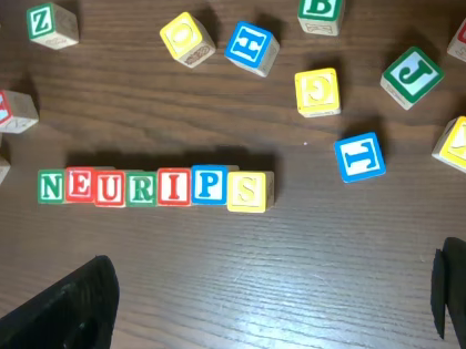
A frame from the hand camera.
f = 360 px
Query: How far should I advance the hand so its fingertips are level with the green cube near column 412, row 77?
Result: 7 in.
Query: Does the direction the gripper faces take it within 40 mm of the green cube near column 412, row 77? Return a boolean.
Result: False
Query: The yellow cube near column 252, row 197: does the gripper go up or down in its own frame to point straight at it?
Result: Down.
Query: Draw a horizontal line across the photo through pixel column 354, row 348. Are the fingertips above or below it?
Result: Above.
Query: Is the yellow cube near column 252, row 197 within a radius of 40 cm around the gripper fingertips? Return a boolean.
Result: True
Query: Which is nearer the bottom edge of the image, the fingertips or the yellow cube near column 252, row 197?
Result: The fingertips.
